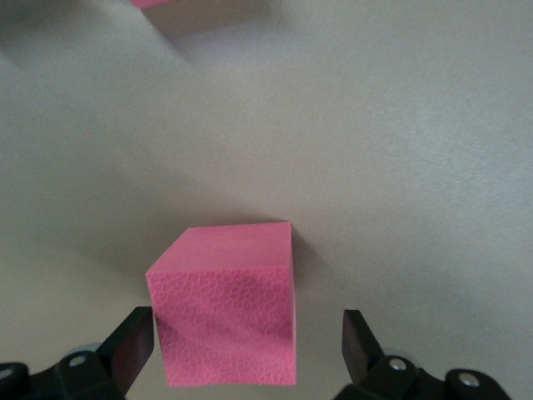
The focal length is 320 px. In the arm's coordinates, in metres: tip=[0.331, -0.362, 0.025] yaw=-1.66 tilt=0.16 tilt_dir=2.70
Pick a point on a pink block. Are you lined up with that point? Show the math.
Pink block: at (221, 285)
Spot straight below the gripper: (248, 325)
Offset right in the image ≈ -0.007 m
Offset up in the image ≈ 0.037 m
Image right, in the arm's axes = (cos(yaw), sin(yaw)) = (cos(-1.66), sin(-1.66)) = (-0.089, -0.996)
Image up, in the arm's axes = (-sin(yaw), cos(yaw)) = (0.996, -0.089)
Move = offset right * image right + offset up * image up = -0.007 * (-0.089, -0.996) + 0.037 * (0.996, -0.089) = (0.037, 0.004) m
Goal = tip + move = (0.331, -0.362) + (0.037, 0.004) = (0.368, -0.358) m
Length of the move = sqrt(0.037^2 + 0.004^2) = 0.037 m
Lined up (within 0.02 m)? 0.037 >= 0.02, so no
